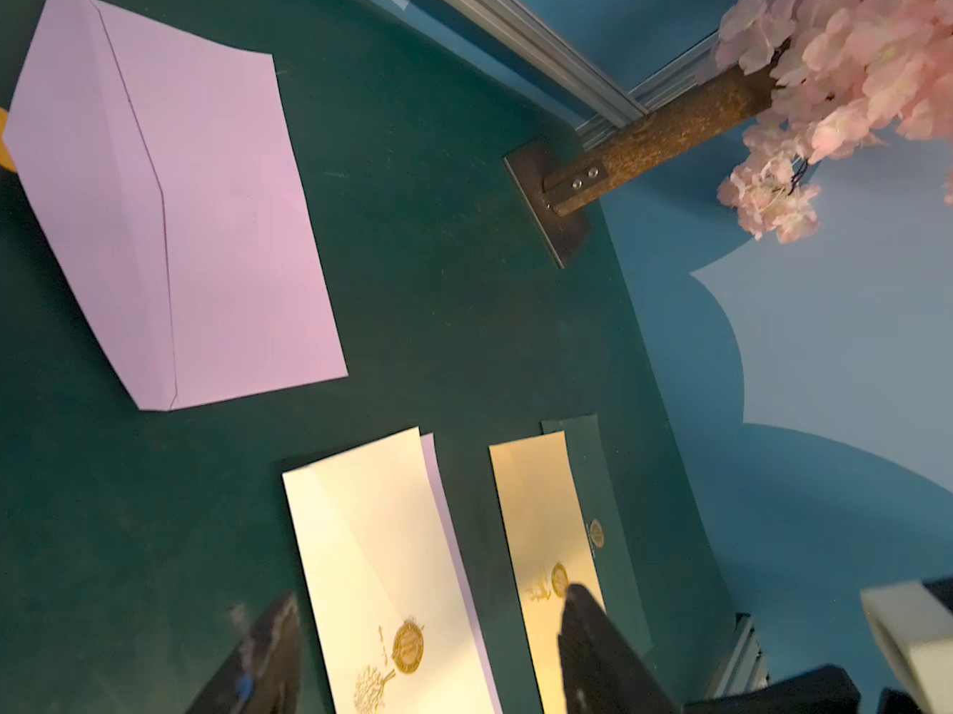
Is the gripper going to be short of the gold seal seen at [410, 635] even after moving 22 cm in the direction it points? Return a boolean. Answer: False
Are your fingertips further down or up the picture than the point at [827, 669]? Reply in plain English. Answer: The fingertips are further up in the picture.
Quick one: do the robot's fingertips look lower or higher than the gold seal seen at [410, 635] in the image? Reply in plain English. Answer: The robot's fingertips are higher in the image.
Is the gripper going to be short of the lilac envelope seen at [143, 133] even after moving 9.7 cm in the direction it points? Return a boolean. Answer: True
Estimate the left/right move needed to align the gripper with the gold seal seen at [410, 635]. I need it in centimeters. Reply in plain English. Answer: The side offset from the fingertips to the gold seal seen at [410, 635] works out to 1.3 cm to the left.
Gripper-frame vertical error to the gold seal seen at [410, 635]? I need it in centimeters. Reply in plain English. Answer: The up/down offset of the gold seal seen at [410, 635] from the tool axis, in gripper coordinates, is 19.4 cm down.
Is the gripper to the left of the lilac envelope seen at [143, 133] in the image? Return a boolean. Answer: False
